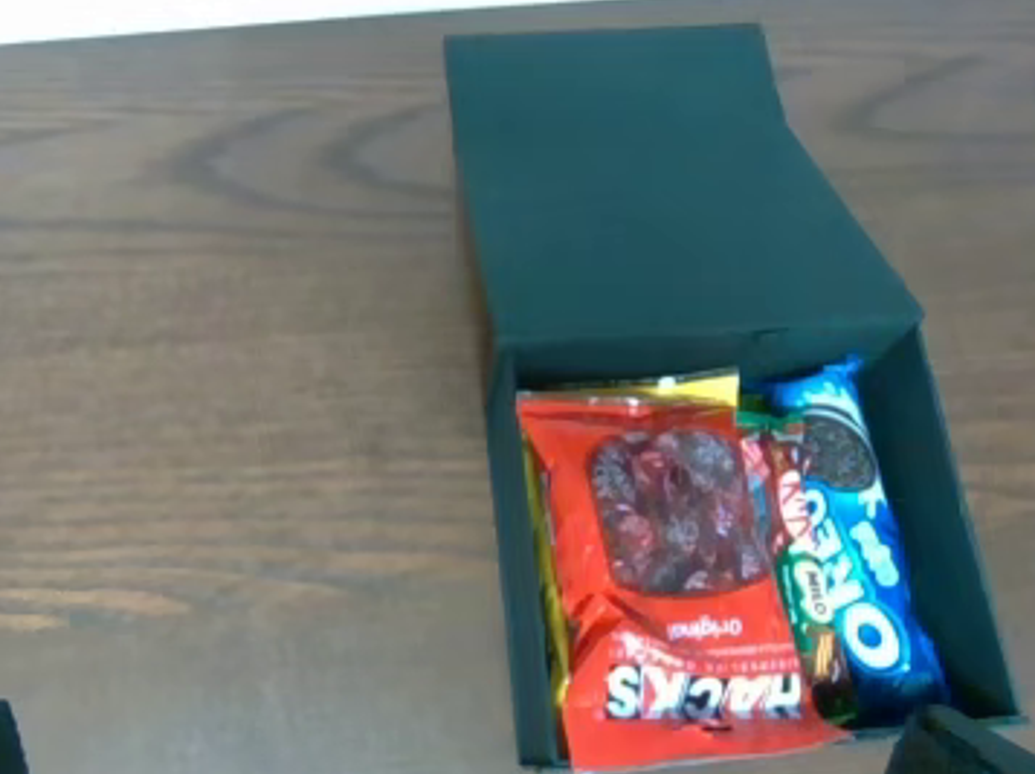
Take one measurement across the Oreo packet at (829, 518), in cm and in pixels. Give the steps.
Actual size ≈ 16.2 cm
Edge pixels: (792, 382), (886, 723)
Size in the image = √((886 - 792)² + (723 - 382)²) = 354 px
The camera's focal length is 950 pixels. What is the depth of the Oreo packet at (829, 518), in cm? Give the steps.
Depth = focal length · actual size / size in the image = 950 · 16.2 / 354 = 43.5 cm
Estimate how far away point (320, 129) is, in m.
0.55
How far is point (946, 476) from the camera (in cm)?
42.2
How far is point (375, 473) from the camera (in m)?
0.48
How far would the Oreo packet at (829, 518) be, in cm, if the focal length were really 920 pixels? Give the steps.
Depth = focal length · actual size / size in the image = 920 · 16.2 / 354 = 42.1 cm
